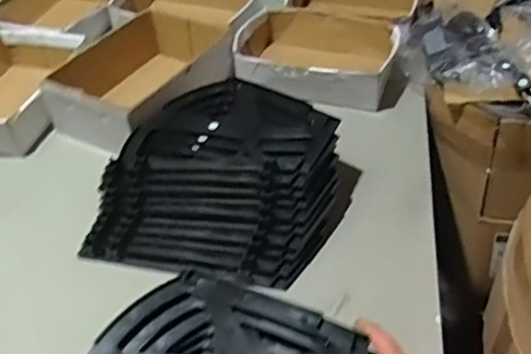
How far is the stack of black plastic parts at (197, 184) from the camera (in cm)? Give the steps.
Edges: (98, 189), (350, 189)
True span ≈ 31.9 cm
Apparent span = 350 − 98 = 252 px
Focal length ≈ 600 px
Depth = focal length × true span ÷ apparent span = 600 × 31.9 ÷ 252 = 76.0 cm
